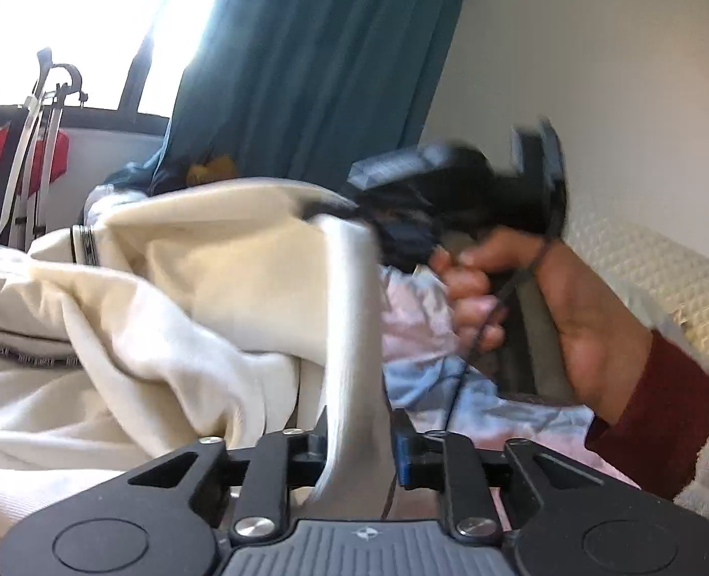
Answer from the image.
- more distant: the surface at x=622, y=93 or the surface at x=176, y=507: The surface at x=622, y=93
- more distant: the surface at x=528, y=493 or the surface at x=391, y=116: The surface at x=391, y=116
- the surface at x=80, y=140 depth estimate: 113.2 cm
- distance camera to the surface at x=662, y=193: 118.2 cm
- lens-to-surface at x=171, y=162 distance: 123.5 cm
